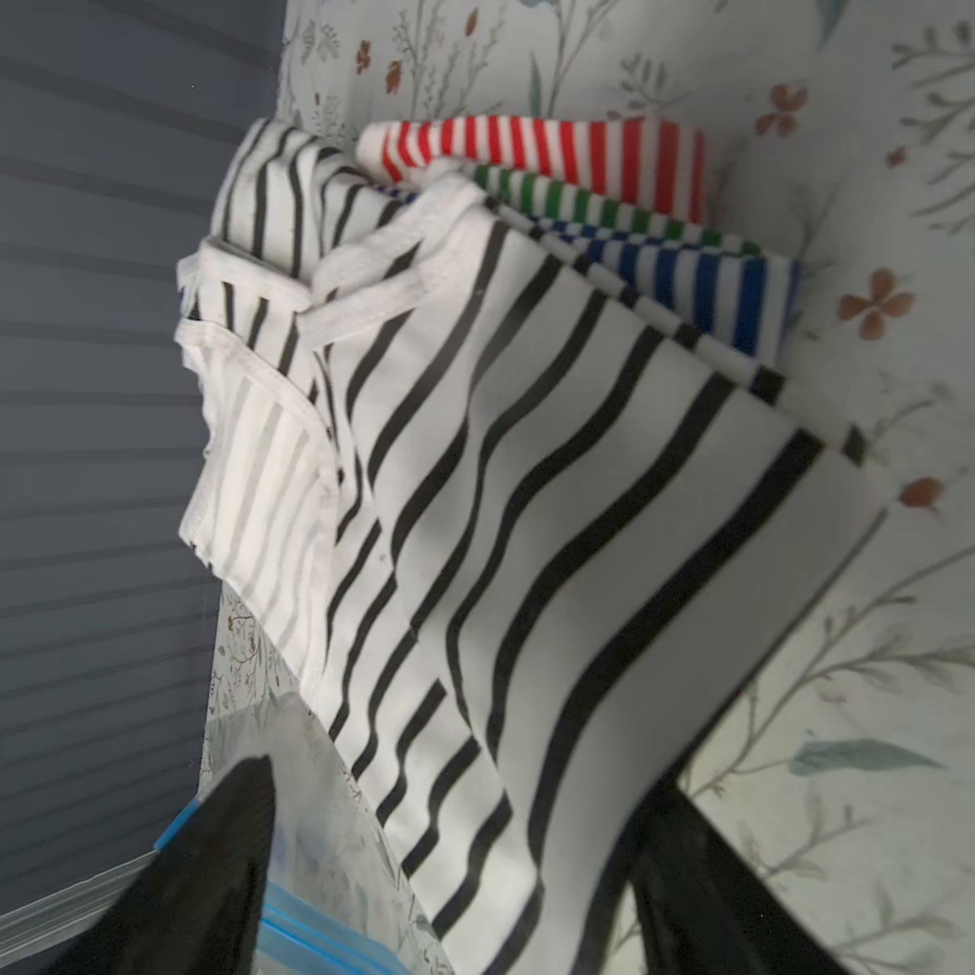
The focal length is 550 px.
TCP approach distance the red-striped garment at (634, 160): 10cm
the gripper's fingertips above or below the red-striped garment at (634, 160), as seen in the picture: Below
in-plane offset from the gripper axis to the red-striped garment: Right by 5cm, up by 9cm
